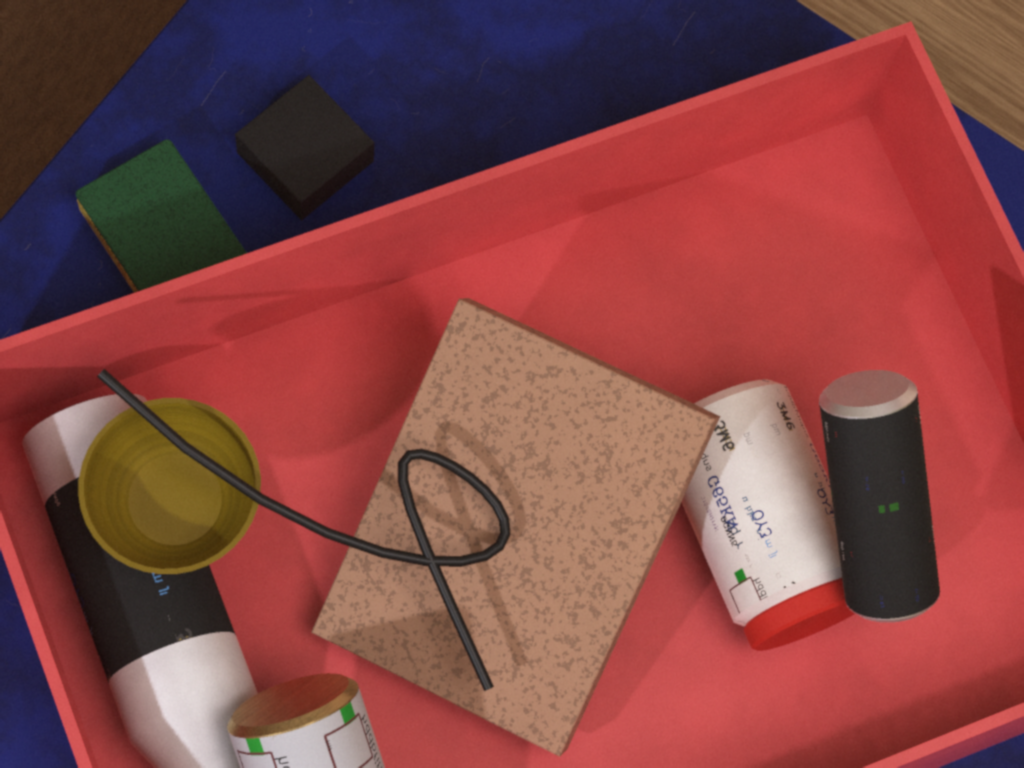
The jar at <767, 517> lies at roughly 1.47 metres from the camera.
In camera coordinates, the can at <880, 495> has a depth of 1.39 metres.
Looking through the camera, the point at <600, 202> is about 1.59 metres away.
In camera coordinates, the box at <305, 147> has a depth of 1.58 metres.
